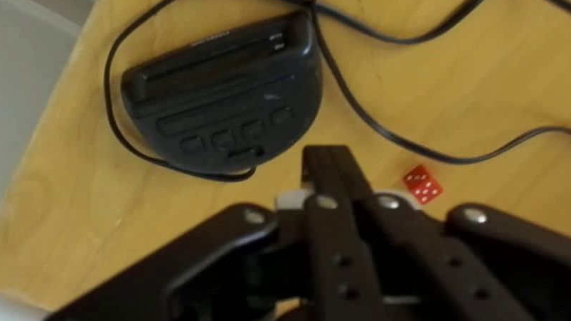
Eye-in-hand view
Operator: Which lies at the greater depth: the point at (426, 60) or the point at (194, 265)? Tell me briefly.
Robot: The point at (426, 60), by depth.
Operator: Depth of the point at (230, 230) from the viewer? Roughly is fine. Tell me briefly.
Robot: Its depth is about 5 inches.
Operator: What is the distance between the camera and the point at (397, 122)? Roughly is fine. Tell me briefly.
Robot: 12 inches.
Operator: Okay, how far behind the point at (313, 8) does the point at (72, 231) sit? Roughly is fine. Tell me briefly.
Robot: Looks like 2 inches.
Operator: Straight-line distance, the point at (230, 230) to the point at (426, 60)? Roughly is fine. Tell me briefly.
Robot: It comes to 8 inches.
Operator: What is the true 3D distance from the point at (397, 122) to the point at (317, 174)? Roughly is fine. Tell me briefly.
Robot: Best guess: 7 inches.
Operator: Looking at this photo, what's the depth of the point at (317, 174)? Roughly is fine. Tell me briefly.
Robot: The camera is 6 inches from the point at (317, 174).
